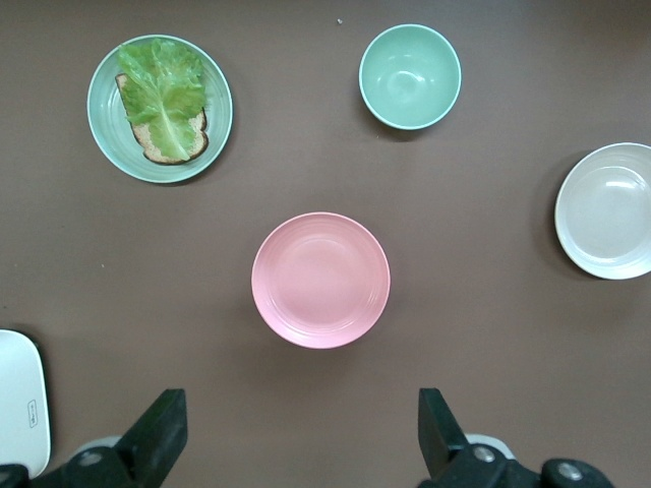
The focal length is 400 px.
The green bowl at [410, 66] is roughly 13.6 cm across.
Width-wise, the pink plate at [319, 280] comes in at 19.6 cm.
